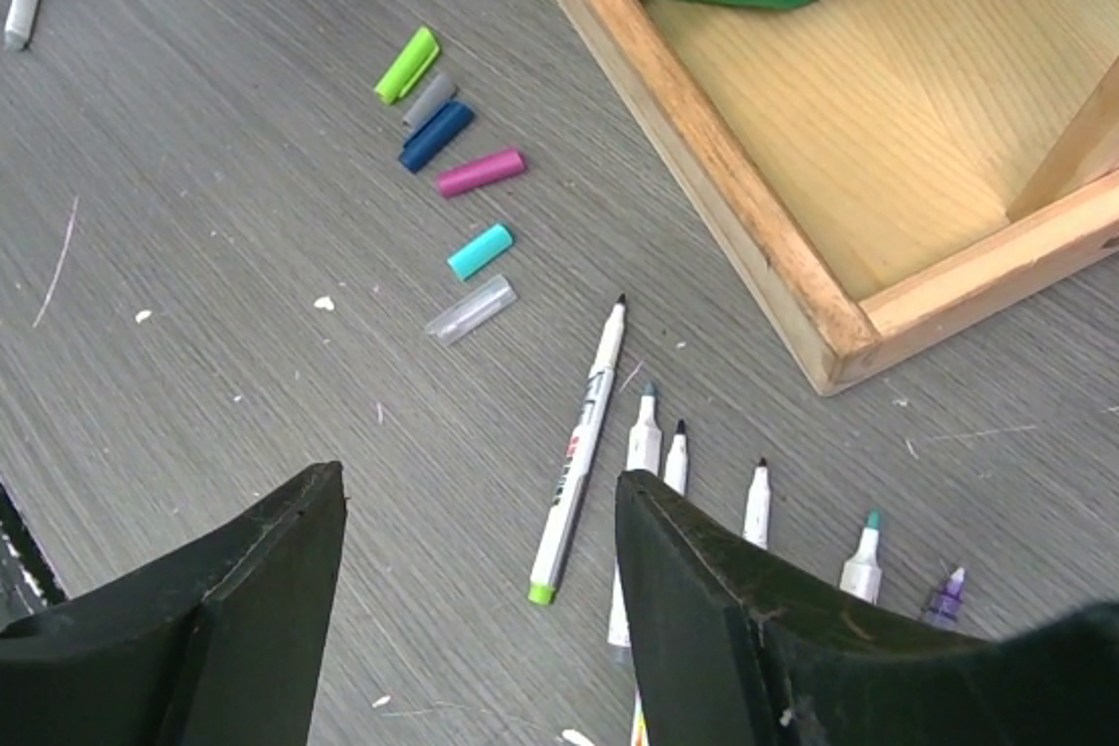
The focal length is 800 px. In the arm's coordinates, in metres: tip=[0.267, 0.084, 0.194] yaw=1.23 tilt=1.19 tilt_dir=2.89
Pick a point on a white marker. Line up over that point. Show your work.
White marker: pixel (646, 435)
Where the gripper would land: (594, 566)
Offset right in the image ≈ 0.024 m
Offset up in the image ≈ 0.050 m
Image right, in the arm's axes = (cos(yaw), sin(yaw)) = (cos(1.23), sin(1.23)) = (0.334, 0.942)
Image up, in the arm's axes = (-sin(yaw), cos(yaw)) = (-0.942, 0.334)
Move = offset right * image right + offset up * image up = 0.024 * (0.334, 0.942) + 0.050 * (-0.942, 0.334) = (-0.039, 0.039) m
New position = tip + move = (0.267, 0.084) + (-0.039, 0.039) = (0.228, 0.123) m
Length of the move = sqrt((-0.039)^2 + 0.039^2) = 0.055 m
Lined up before moving (within 0.02 m)? 0.055 >= 0.02, so no
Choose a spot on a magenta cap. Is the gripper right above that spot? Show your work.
Magenta cap: pixel (506, 162)
Where the gripper would land: (594, 566)
Offset right in the image ≈ -0.031 m
Offset up in the image ≈ 0.183 m
Image right, in the arm's axes = (cos(yaw), sin(yaw)) = (cos(1.23), sin(1.23)) = (0.334, 0.942)
Image up, in the arm's axes = (-sin(yaw), cos(yaw)) = (-0.942, 0.334)
Move = offset right * image right + offset up * image up = -0.031 * (0.334, 0.942) + 0.183 * (-0.942, 0.334) = (-0.183, 0.032) m
New position = tip + move = (0.267, 0.084) + (-0.183, 0.032) = (0.084, 0.116) m
Length of the move = sqrt((-0.183)^2 + 0.032^2) = 0.186 m
Lined up (within 0.02 m)? 0.186 >= 0.02, so no
